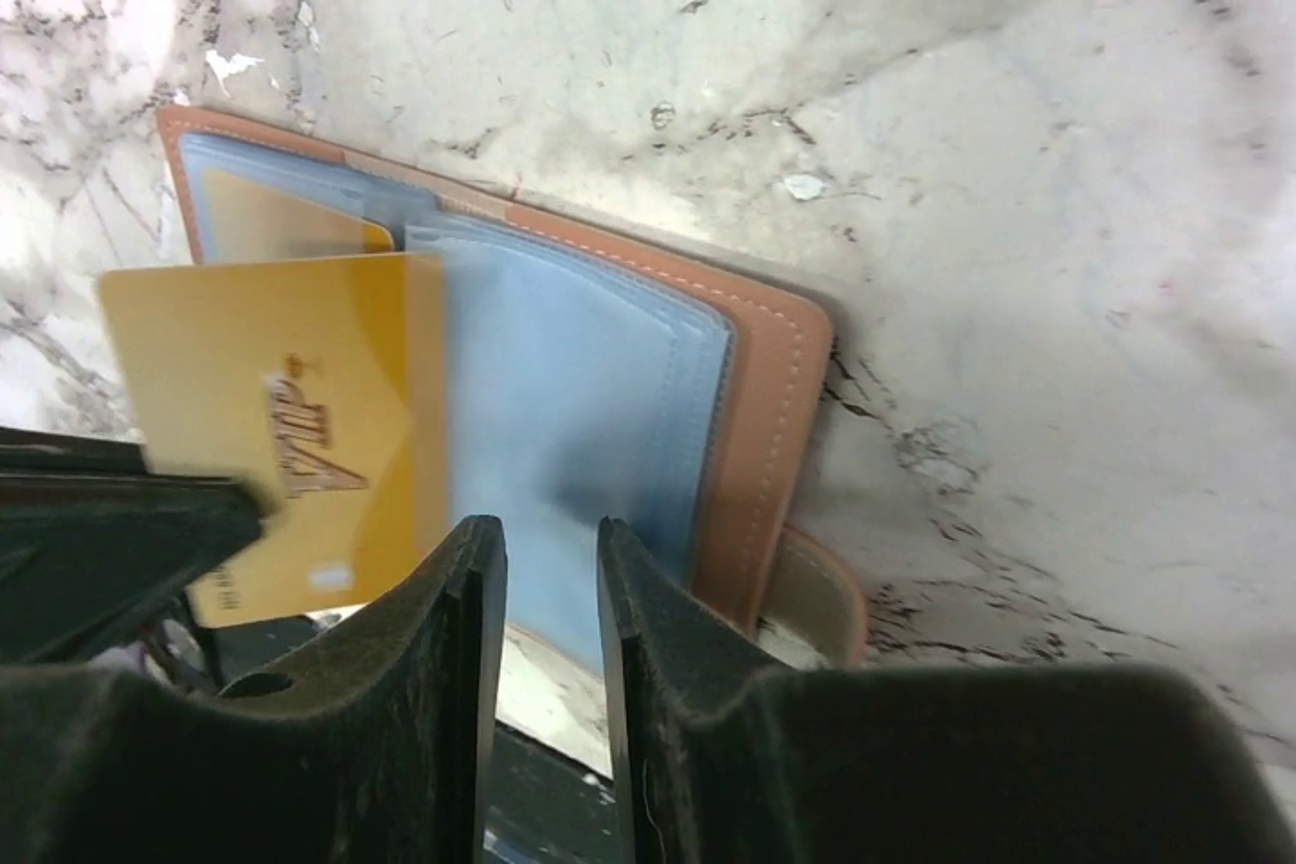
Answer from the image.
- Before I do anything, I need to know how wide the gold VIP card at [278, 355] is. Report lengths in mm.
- About 54 millimetres, judging by the image.
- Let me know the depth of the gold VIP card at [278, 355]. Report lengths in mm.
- Roughly 137 millimetres.
